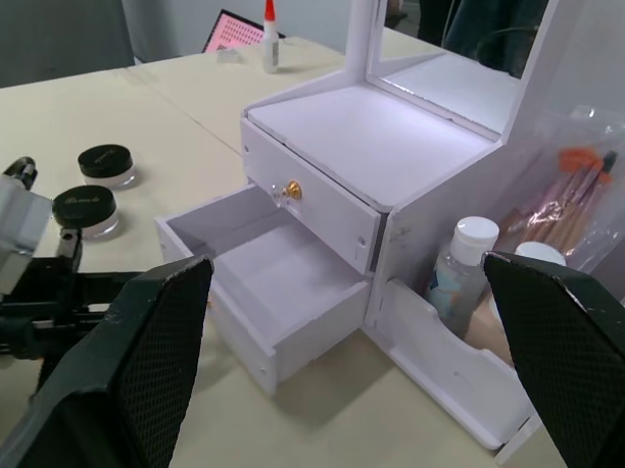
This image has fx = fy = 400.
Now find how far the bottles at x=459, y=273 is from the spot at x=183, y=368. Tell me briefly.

That's roughly 19.8 centimetres.

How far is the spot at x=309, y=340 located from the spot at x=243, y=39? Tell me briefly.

roughly 111.7 centimetres

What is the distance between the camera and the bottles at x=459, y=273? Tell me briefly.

I'd estimate 24.2 centimetres.

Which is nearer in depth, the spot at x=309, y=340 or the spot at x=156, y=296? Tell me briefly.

The spot at x=156, y=296, I think.

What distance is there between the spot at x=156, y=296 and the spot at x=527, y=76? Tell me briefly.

Around 25.4 centimetres, point to point.

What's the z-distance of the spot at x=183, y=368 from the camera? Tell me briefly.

Around 8.0 centimetres.

